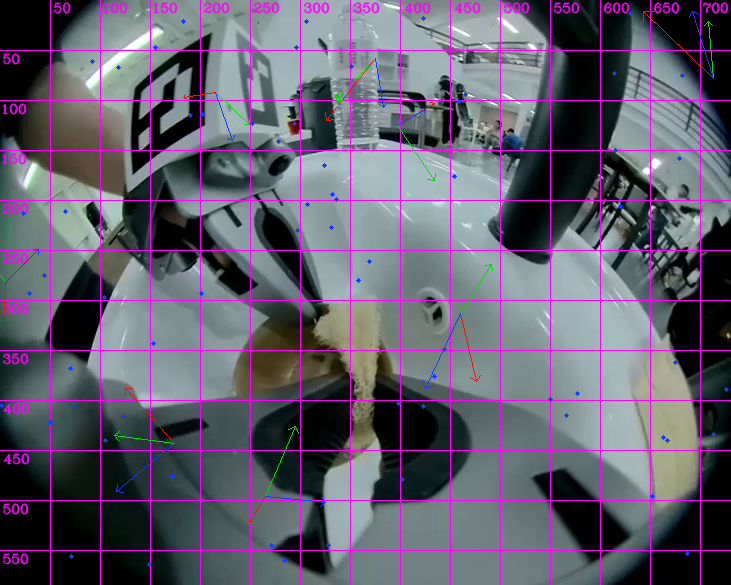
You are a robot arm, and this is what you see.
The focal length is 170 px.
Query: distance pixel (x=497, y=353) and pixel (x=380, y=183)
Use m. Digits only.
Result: 0.165
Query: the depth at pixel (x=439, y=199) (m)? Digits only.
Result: 0.120
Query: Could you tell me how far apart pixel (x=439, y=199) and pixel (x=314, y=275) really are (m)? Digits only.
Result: 0.116
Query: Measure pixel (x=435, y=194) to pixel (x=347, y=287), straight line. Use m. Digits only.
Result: 0.125
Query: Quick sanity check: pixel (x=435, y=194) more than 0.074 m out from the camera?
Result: yes
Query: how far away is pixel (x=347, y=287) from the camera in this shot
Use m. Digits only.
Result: 0.188
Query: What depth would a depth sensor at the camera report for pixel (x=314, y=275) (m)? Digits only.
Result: 0.137
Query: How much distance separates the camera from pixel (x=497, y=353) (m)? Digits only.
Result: 0.064
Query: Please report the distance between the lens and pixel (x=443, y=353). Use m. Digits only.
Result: 0.089
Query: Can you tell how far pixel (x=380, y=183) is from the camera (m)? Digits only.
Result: 0.154
